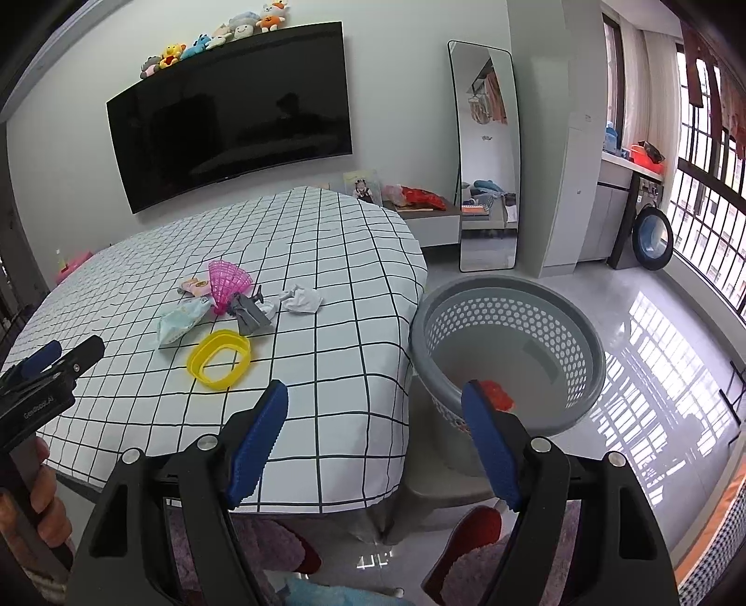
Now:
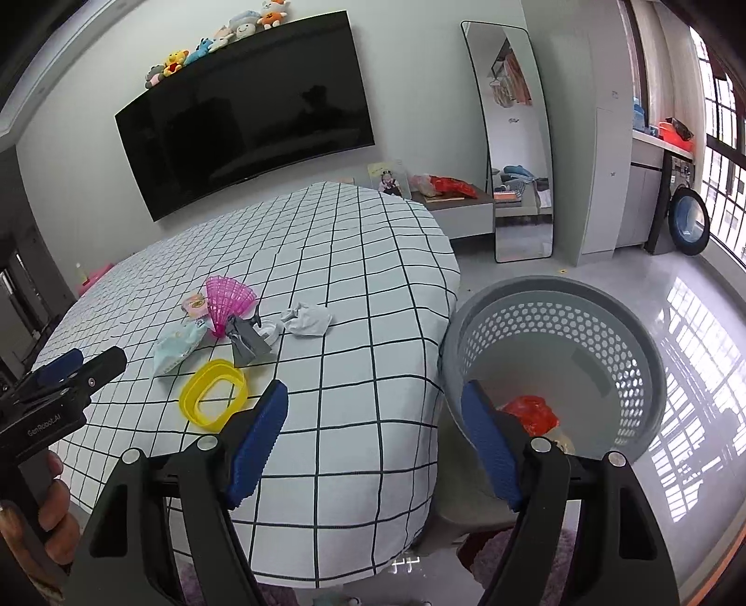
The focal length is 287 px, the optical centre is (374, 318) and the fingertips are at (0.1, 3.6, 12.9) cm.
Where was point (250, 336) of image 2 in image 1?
[253, 311]
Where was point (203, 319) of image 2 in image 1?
[206, 297]
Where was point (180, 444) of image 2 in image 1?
[186, 403]
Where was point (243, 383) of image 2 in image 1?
[246, 350]
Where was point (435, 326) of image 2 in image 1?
[406, 309]
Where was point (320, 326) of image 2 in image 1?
[313, 305]
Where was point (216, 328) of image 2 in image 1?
[217, 305]
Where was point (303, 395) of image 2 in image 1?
[301, 357]
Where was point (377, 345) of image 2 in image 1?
[361, 320]
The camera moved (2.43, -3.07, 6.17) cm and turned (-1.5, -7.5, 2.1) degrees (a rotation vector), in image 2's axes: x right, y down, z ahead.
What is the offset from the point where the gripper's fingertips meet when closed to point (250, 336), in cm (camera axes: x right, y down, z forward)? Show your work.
Same point in image 1: (253, 311)
Lens distortion: small
With the camera's turn undone = (253, 311) rotated by (1.5, 7.5, -2.1) degrees = (295, 308)
Shift in x = 295 − 250 = 45 px
Pixels from centre = 295 − 374 = -79 px
Depth = (focal length × move right − pixels from centre × move ahead) / shift = (287 × 2.43 − (-79) × 6.17) / 45 = (697.41 − (-487.43)) / 45 = 1184.84 / 45 = 26.3 cm
Right of the camera ≈ -12.2 cm
Down from the camera ≈ 1.8 cm
Offset = (right, down, depth) − fingertips = (-12.2, 1.8, 26.3) − (0.1, 3.6, 12.9) = (-12.3, -1.8, 13.4) cm
Between the fingers? no
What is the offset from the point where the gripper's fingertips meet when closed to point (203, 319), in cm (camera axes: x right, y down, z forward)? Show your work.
Same point in image 1: (206, 297)
Lens distortion: noticeable, but triangulation still works here
With the camera's turn undone = (206, 297) rotated by (1.5, 7.5, -2.1) degrees = (252, 296)
Shift in x = 252 − 203 = 49 px
Pixels from centre = 252 − 374 = -122 px
Depth = (focal length × move right − pixels from centre × move ahead) / shift = (287 × 2.43 − (-122) × 6.17) / 49 = (697.41 − (-752.74)) / 49 = 1450.15 / 49 = 29.6 cm
Right of the camera ≈ -20.3 cm
Down from the camera ≈ 0.2 cm
Offset = (right, down, depth) − fingertips = (-20.3, 0.2, 29.6) − (0.1, 3.6, 12.9) = (-20.4, -3.4, 16.7) cm
Between the fingers? no
